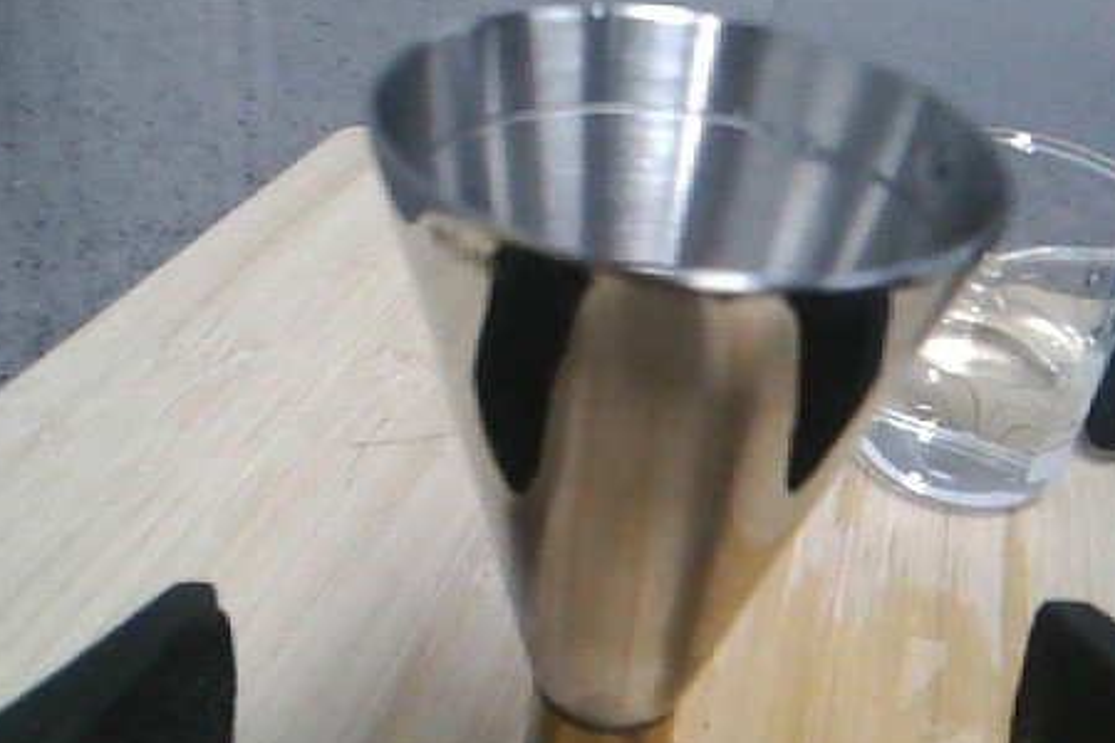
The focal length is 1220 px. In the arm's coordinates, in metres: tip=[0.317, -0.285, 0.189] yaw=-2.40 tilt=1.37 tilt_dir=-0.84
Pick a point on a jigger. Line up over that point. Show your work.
Jigger: pixel (660, 382)
Where the gripper would land: (624, 725)
Gap right in the picture: about -0.003 m
Gap up in the picture: about -0.019 m (as if seen from straight overhead; perspective puts the point's pixel above the landing spot)
Picture right, in the arm's axes = (cos(yaw), sin(yaw)) = (cos(-2.40), sin(-2.40)) = (-0.737, -0.675)
Picture up, in the arm's axes = (-sin(yaw), cos(yaw)) = (0.675, -0.737)
Move = gap right * picture right + gap up * picture up = -0.003 * (-0.737, -0.675) + (-0.019) * (0.675, -0.737) = (-0.011, 0.016) m
Goal = tip + move = (0.317, -0.285) + (-0.011, 0.016) = (0.306, -0.269) m
Distance to move = sqrt((-0.011)^2 + 0.016^2) = 0.019 m
Lined up already (within 0.02 m)? 0.019 < 0.02, so yes
